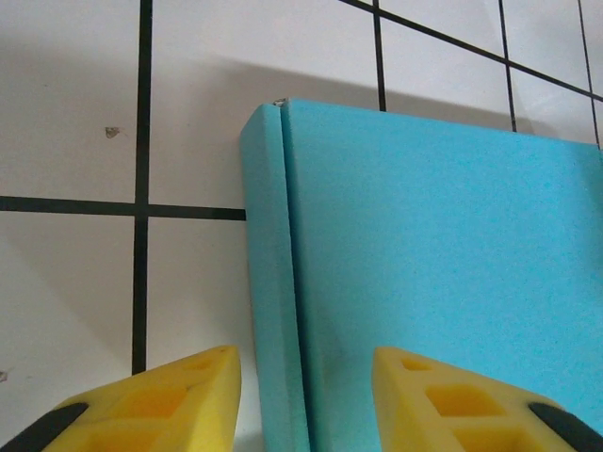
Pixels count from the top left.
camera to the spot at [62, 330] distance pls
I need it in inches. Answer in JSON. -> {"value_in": 4.0}
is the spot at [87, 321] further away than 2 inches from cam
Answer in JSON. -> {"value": true}
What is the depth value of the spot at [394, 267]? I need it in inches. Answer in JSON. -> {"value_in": 4.7}
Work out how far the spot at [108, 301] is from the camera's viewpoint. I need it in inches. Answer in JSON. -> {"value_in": 4.2}
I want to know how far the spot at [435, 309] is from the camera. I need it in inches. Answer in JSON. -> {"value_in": 4.9}
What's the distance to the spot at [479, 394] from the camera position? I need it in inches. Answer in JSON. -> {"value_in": 2.7}
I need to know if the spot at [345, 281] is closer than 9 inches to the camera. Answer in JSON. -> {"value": true}
